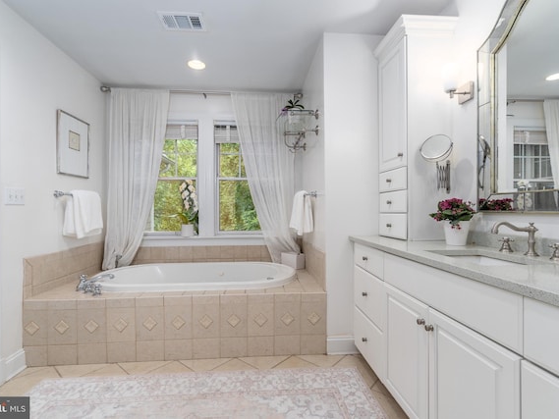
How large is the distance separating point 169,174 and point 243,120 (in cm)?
101

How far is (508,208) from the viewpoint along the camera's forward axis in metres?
1.44

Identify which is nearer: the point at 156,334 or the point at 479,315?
the point at 479,315

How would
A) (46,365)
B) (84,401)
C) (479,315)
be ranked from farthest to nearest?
(46,365)
(84,401)
(479,315)

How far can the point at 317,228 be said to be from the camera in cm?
240

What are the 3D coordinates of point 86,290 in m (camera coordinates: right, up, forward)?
(-1.44, -0.61, 2.11)

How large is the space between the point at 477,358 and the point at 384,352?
2.38ft

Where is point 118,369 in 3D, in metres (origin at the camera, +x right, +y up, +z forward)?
(-1.11, -1.10, 1.94)

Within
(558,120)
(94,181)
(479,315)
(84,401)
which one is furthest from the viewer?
(94,181)

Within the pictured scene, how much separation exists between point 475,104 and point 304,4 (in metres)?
1.22

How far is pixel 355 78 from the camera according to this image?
2.15m

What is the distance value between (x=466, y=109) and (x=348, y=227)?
1.05m

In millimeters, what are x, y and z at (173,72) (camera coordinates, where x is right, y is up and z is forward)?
(-1005, 1299, 2677)

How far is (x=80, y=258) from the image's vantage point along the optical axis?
256 cm

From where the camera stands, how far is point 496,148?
4.93 feet

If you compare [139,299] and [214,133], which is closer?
[139,299]

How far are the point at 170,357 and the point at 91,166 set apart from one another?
1971 mm

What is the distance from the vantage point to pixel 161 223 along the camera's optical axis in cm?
317

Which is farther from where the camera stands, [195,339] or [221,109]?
[221,109]

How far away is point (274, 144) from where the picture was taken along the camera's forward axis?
3033 mm

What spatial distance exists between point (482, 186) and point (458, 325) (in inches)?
36.9

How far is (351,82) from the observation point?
7.03 ft

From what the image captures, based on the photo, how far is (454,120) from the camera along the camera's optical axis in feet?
6.10
